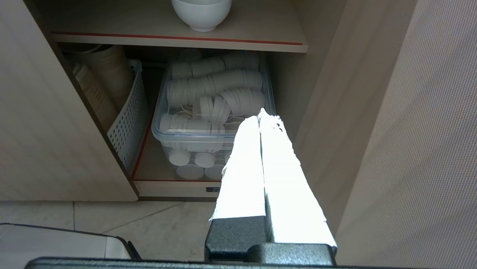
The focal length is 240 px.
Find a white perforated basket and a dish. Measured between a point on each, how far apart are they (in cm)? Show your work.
White perforated basket: at (128, 112), depth ≈ 67.6 cm
Dish: at (201, 14), depth ≈ 42.3 cm
Gap in the image plane ≈ 29.0 cm
Depth gap = 67.6 - 42.3 = 25.3 cm
Distance = √(gap in the image plane² + depth gap²) = √(29.0² + 25.3²) = 38.5 cm
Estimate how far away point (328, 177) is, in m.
0.377
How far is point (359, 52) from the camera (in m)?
0.281
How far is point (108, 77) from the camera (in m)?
0.641
